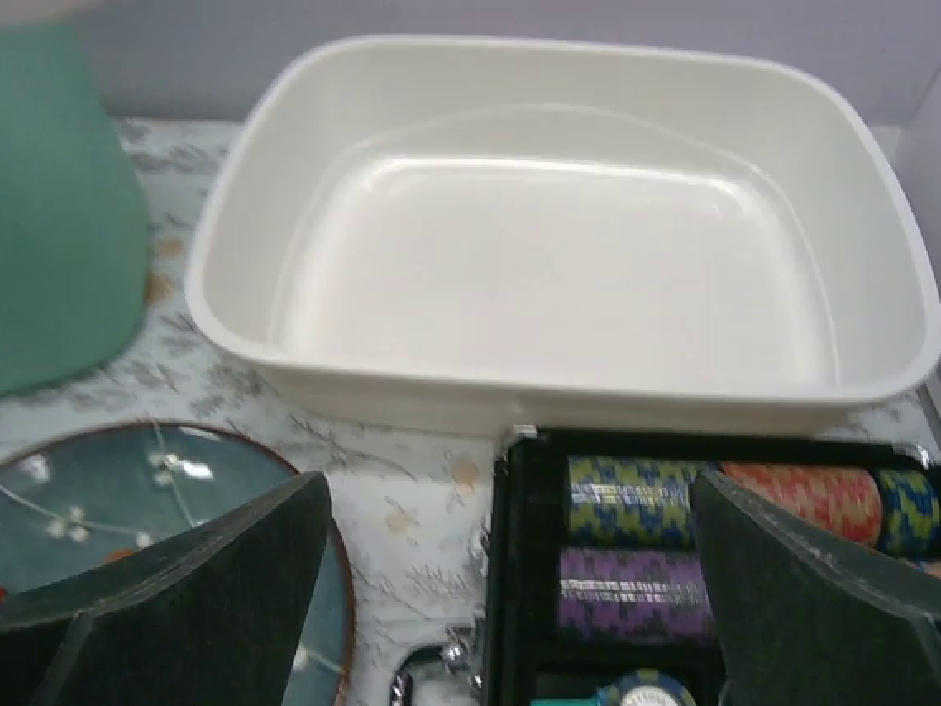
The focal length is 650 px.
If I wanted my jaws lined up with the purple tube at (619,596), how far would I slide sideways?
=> For the purple tube at (619,596): 4 cm to the right.
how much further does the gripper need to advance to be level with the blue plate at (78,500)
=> About 8 cm, forward only.
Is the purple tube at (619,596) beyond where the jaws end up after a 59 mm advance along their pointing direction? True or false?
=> False.
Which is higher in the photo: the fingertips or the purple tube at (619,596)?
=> In the photo, the fingertips appear higher than the purple tube at (619,596).
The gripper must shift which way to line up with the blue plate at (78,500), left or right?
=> The blue plate at (78,500)? left.
